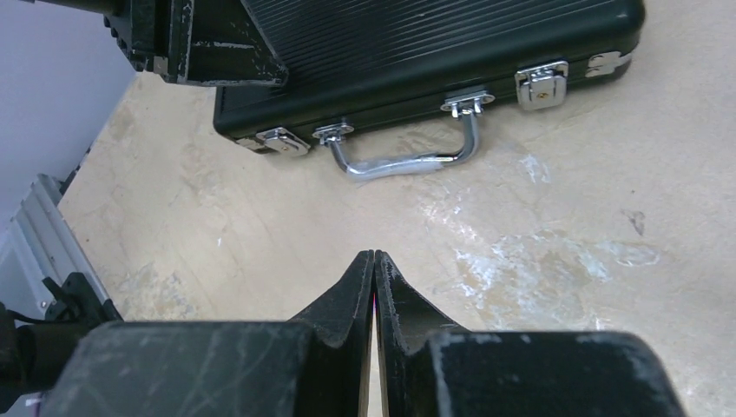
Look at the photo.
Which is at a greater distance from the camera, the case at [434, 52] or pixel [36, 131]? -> Pixel [36, 131], it's more distant.
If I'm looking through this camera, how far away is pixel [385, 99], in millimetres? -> 252 millimetres, roughly.
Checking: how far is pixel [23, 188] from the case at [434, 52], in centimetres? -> About 61.7 centimetres, straight-line.
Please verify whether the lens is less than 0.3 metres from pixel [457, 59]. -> Yes.
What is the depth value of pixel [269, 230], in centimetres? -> The camera is 33.8 centimetres from pixel [269, 230].
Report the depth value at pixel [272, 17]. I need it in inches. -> Depth: 11.8 inches.
